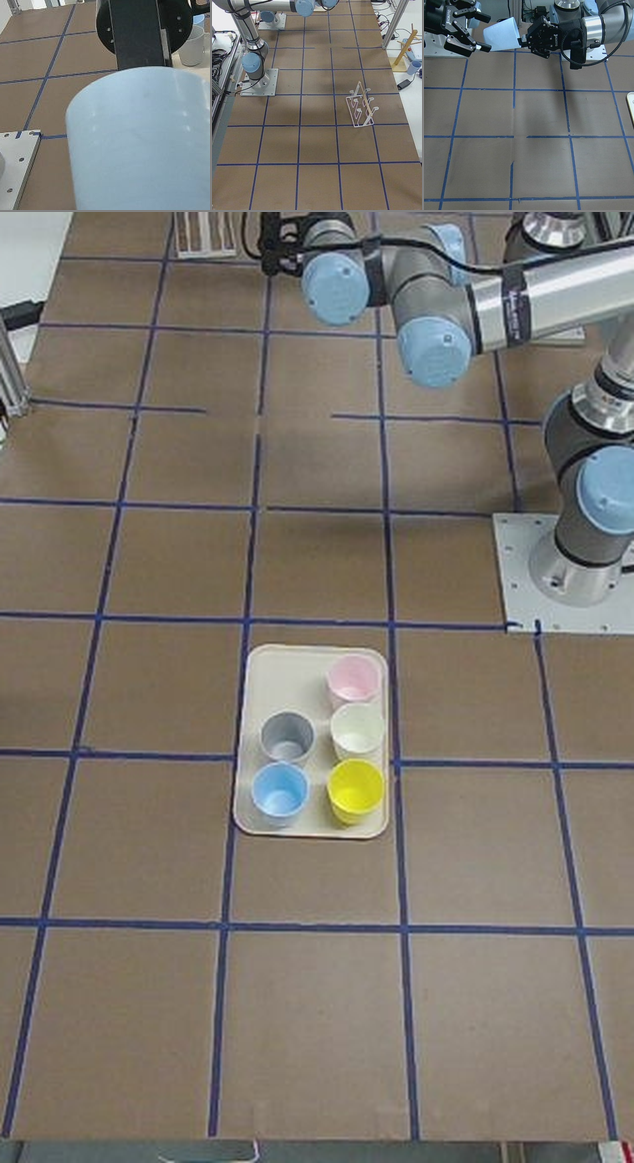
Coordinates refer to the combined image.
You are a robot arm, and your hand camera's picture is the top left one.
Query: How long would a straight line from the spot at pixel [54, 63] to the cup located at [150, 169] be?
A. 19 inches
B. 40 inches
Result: B
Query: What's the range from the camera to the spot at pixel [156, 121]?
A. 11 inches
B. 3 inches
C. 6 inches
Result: C
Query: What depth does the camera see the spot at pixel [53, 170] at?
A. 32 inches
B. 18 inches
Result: A
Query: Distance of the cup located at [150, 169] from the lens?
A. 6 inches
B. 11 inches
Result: A
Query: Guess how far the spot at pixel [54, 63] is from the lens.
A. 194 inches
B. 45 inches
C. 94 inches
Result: B
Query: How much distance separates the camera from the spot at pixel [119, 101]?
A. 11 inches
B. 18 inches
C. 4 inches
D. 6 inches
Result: D
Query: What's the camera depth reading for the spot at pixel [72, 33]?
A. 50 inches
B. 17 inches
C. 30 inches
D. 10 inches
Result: A
